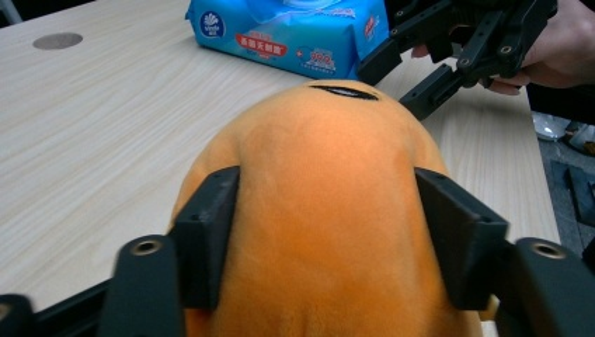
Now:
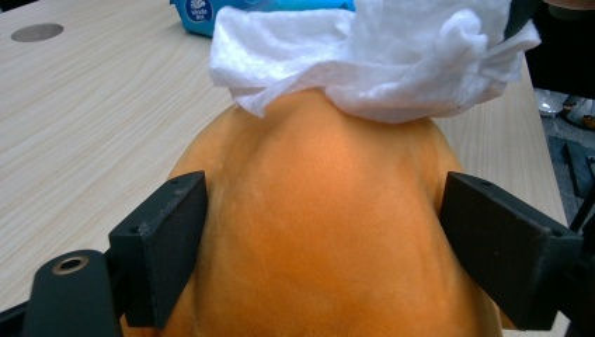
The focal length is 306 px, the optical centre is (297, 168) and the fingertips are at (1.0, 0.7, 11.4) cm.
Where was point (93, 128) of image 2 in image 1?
[106, 133]
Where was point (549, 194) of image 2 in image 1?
[543, 215]
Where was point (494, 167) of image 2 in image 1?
[491, 187]
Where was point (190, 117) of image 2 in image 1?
[199, 126]
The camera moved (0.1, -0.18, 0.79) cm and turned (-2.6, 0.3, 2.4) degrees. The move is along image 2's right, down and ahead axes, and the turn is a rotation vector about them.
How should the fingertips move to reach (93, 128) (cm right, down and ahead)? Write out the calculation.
In image 1: (106, 133)
Lens distortion: small
With the camera's turn undone = (106, 133) rotated by (2.6, -0.3, -2.4) degrees = (101, 127)
Shift in x = 101 - 93 = 8 px, too small to triangulate
Depth ≈ 23.2 cm
Right of the camera ≈ -15.7 cm
Down from the camera ≈ -3.1 cm
From the fingertips = (right, down, depth) - fingertips = (-15.7, -3.1, 23.2) - (1.0, 0.7, 11.4) = (-16.7, -3.8, 11.8) cm
If I closed now, would that point be between the fingertips? no
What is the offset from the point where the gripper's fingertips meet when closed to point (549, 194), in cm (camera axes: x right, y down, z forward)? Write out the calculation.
In image 1: (543, 215)
Lens distortion: small
With the camera's turn undone = (543, 215) rotated by (2.6, -0.3, -2.4) degrees = (541, 191)
Shift in x = 541 - 549 = -8 px, too small to triangulate
Depth ≈ 20.4 cm
Right of the camera ≈ 17.0 cm
Down from the camera ≈ 1.7 cm
From the fingertips = (right, down, depth) - fingertips = (17.0, 1.7, 20.4) - (1.0, 0.7, 11.4) = (16.0, 1.0, 9.0) cm
If I closed now, would that point be between the fingertips? no
